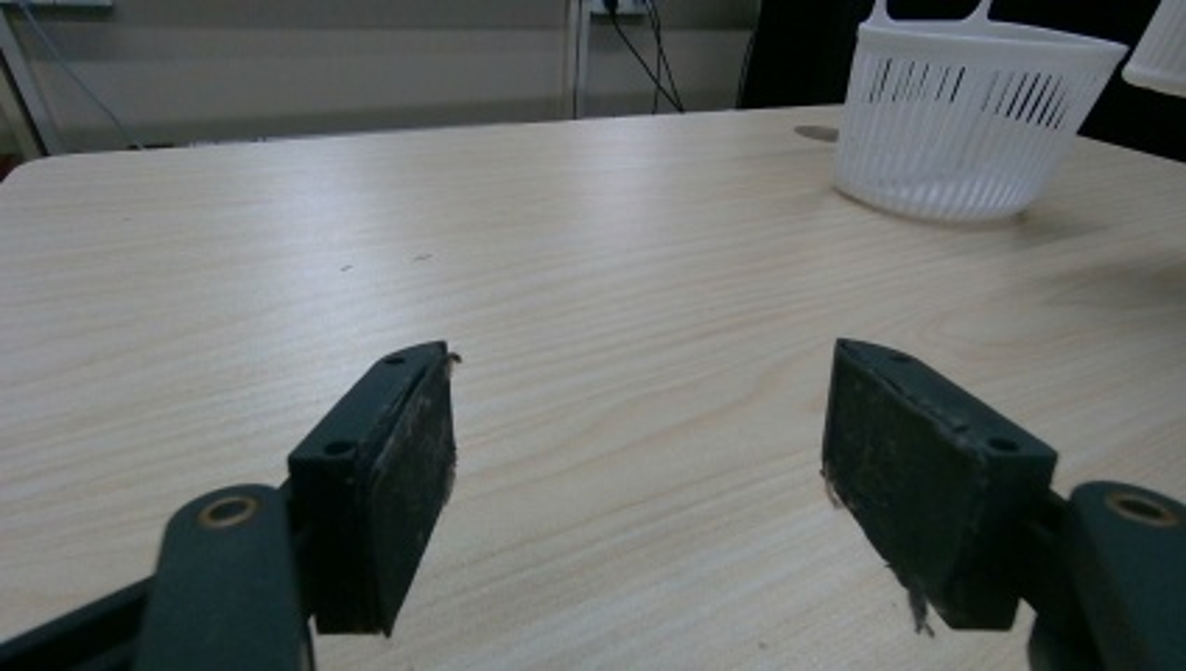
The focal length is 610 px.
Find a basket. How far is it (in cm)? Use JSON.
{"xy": [963, 127], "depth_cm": 33.1}
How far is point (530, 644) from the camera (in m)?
0.13
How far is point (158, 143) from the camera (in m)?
1.29
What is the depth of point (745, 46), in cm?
182.2
